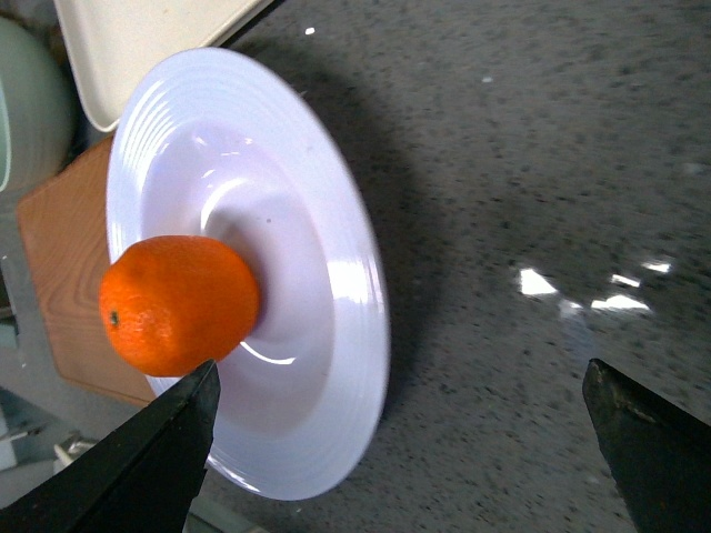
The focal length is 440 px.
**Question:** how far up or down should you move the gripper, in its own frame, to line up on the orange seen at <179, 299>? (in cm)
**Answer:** Down by 3.8 cm

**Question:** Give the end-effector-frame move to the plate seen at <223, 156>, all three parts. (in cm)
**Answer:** Left by 7.4 cm, up by 1.0 cm and forward by 14.3 cm

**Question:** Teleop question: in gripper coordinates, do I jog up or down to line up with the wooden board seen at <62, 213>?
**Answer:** Down

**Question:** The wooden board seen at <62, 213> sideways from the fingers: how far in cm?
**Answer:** Left by 26.8 cm

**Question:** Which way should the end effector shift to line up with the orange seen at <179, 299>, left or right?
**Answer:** Left

